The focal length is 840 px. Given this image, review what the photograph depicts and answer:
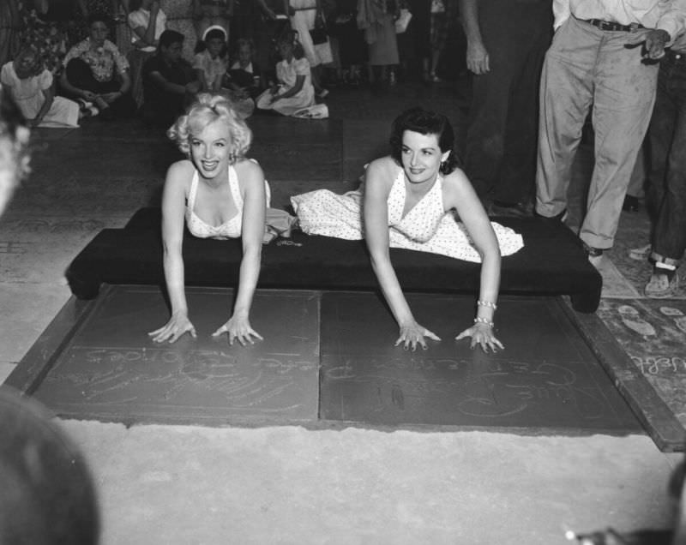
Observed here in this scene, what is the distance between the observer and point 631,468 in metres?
2.90

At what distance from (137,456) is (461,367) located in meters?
1.43

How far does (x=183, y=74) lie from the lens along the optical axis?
29.7 ft

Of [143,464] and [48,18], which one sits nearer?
[143,464]

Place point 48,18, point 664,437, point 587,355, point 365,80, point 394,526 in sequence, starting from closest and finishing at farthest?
point 394,526 → point 664,437 → point 587,355 → point 48,18 → point 365,80

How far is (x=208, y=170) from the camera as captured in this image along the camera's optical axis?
382 centimetres

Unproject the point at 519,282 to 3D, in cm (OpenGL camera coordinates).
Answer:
(86, -5, -409)

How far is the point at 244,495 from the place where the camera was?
8.77 feet

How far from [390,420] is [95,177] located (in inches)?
163

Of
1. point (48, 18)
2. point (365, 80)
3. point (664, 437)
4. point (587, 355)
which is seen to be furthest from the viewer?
point (365, 80)

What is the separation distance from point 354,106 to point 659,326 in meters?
6.28

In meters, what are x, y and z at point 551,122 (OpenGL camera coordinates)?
(1.18, 0.84, -4.73)

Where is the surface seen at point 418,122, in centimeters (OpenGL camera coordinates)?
(32, 64, -361)

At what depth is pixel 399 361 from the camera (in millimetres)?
3623

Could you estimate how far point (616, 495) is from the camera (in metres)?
2.73

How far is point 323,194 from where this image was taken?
4.59 m

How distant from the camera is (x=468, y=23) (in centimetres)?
530

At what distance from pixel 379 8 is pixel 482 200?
5302 mm

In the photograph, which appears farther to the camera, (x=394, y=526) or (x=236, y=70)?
(x=236, y=70)

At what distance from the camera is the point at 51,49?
8.91 metres

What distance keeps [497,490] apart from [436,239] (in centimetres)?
174

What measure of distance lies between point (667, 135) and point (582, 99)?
21.1 inches

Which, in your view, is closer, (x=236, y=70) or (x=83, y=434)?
(x=83, y=434)
